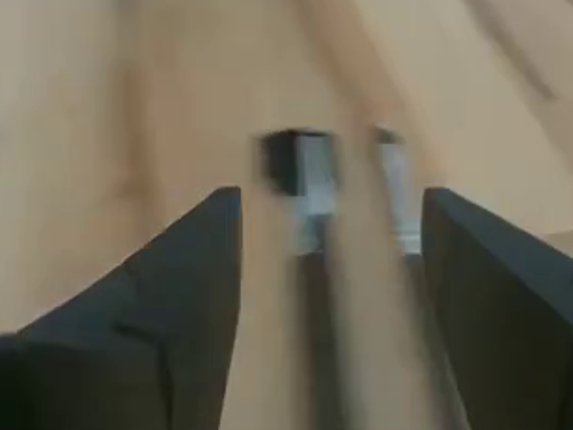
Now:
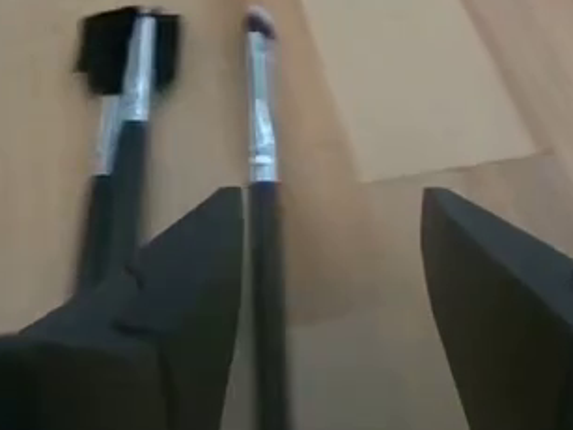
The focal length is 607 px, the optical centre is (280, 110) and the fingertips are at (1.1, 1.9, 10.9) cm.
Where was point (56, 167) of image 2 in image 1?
[266, 251]
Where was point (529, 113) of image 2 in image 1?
out of view
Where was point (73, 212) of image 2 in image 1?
[286, 283]
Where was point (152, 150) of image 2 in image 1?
[331, 236]
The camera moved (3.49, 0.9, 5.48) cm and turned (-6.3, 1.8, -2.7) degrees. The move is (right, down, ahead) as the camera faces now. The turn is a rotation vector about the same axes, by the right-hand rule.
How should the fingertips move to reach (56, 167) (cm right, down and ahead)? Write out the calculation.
Same point in image 1: (266, 251)
Lens distortion: small
Corrected for the turn = (266, 251) rotated by (6.3, -1.8, 2.7) degrees = (242, 181)
Parallax in x = 242 - 56 = 186 px
Pixels from centre = 242 - 280 = -38 px
Depth = (focal length · move right - pixels from centre · move ahead) / parallax = (607 · 3.49 - (-38) · 5.48) / 186 = (2118.43 - (-208.24)) / 186 = 2326.67 / 186 = 12.5 cm
Right of the camera = (x - centre x) · depth / focal length = (56 - 280) · 12.5 / 607 = -4.6 cm
Down from the camera = (y - centre y) · depth / focal length = (167 - 110) · 12.5 / 607 = 1.2 cm
From the fingertips = (right, down, depth) - fingertips = (-4.6, 1.2, 12.5) - (1.1, 1.9, 10.9) = (-5.7, -0.7, 1.6) cm
Between the fingers? no
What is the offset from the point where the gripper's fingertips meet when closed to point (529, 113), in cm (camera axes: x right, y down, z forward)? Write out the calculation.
Same point in image 1: out of view, so can't triangulate
Estimated depth ≈ 14.0 cm
Right of the camera = (x - centre x) · depth / focal length = (529 - 280) · 14.0 / 607 = 5.7 cm
Down from the camera = (y - centre y) · depth / focal length = (113 - 110) · 14.0 / 607 = 0.1 cm
From the fingertips = (right, down, depth) - fingertips = (5.7, 0.1, 14.0) - (1.1, 1.9, 10.9) = (4.6, -1.8, 3.1) cm
Between the fingers? no
